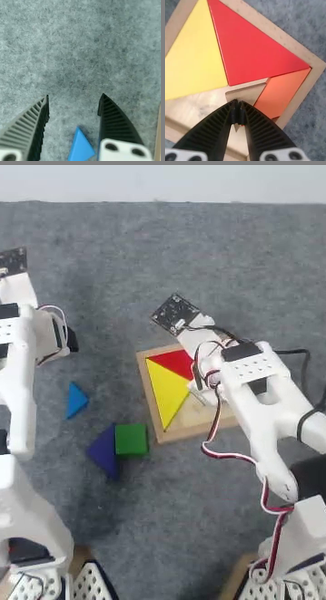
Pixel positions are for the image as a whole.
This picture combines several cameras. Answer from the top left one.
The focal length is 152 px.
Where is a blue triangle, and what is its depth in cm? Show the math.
Location: (81, 147)
Edges: (72, 143), (93, 149)
Size in pixels = √((93 − 72)² + (149 − 143)²) = 22 px
True size ≈ 2.1 cm
Distance = focal length × true size / size in pixels = 152 × 2.1 / 22 = 14.5 cm
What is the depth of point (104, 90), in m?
0.144
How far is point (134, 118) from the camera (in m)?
0.152
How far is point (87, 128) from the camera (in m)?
0.148
